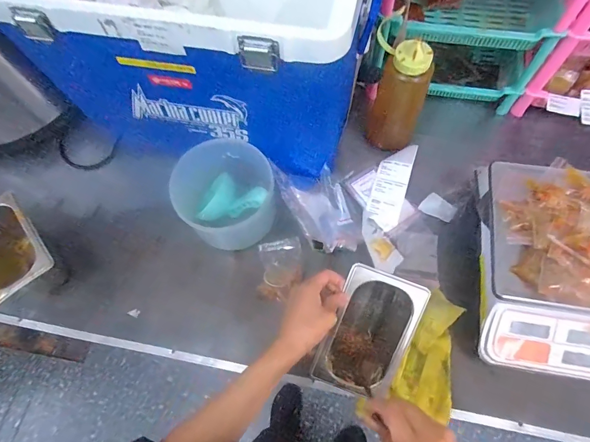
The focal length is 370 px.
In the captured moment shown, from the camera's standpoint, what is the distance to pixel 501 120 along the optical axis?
0.726 meters

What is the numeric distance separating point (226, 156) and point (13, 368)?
1212 millimetres

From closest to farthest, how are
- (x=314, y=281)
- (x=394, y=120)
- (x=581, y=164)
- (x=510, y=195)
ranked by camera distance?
1. (x=314, y=281)
2. (x=510, y=195)
3. (x=394, y=120)
4. (x=581, y=164)

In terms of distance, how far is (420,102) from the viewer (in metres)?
0.608

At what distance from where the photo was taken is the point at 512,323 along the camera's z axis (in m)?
0.529

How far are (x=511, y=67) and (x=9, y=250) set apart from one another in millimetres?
976

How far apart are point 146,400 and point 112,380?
136 millimetres

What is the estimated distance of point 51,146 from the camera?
73.9 centimetres

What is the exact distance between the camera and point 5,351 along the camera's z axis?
131.5cm

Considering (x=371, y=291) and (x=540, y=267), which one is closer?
(x=540, y=267)

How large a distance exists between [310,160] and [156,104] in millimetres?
259

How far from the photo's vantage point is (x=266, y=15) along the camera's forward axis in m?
0.699

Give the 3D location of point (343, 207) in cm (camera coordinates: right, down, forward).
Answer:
(8.9, -2.5, 66.4)

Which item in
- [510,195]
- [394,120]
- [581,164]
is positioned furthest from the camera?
[581,164]

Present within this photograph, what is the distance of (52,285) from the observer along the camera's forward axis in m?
0.666

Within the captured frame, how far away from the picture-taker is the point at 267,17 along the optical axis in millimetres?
701

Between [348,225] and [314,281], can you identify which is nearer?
[314,281]

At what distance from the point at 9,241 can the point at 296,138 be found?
524 mm

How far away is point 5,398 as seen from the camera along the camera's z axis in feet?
3.981

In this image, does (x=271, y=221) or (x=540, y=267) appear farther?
(x=271, y=221)

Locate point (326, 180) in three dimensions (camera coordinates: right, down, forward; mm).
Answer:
(57, -71, 648)

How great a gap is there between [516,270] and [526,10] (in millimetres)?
454

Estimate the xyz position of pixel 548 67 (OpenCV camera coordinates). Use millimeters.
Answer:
(425, -257, 609)
